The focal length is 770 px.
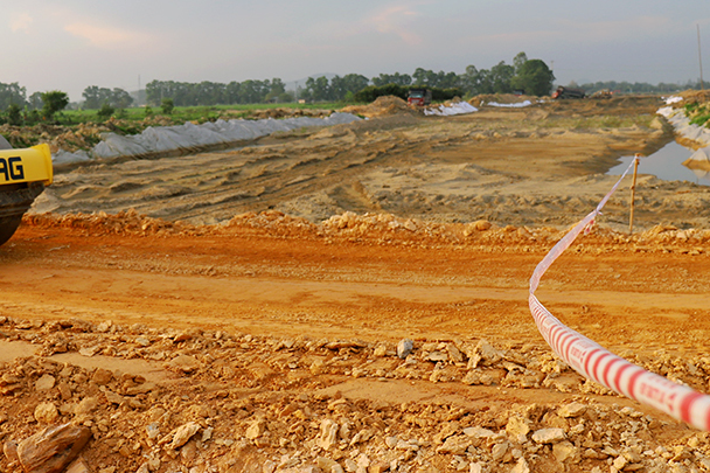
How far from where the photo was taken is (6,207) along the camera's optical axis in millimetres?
9016

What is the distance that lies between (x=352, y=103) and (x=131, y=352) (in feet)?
247

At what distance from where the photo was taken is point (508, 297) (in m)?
8.34

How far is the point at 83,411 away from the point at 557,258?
267 inches

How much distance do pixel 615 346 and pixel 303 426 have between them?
3.14 metres

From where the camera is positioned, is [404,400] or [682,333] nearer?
[404,400]

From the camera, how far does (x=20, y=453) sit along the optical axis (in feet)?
14.3

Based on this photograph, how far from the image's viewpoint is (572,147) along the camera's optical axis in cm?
3362

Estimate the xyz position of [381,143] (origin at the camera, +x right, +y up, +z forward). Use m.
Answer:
(1.02, 3.98, 33.35)

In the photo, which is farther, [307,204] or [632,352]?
[307,204]

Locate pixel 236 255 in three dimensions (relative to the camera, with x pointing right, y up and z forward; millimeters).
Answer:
(-1594, -251, 10226)

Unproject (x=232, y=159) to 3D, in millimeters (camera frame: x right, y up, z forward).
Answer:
(-4421, 2788, 27490)

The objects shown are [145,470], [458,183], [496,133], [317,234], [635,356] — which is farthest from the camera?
[496,133]

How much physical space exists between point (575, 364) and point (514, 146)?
1152 inches

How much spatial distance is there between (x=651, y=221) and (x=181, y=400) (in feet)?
42.1

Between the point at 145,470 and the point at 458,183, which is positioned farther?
the point at 458,183

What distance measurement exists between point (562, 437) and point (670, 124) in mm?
53236

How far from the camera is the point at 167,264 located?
964 cm

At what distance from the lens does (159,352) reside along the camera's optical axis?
5.96 metres

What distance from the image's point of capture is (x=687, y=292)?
28.1ft

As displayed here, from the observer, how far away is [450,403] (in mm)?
4969

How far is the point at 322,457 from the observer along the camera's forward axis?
434cm

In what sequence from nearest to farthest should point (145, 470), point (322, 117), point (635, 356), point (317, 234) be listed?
point (145, 470), point (635, 356), point (317, 234), point (322, 117)
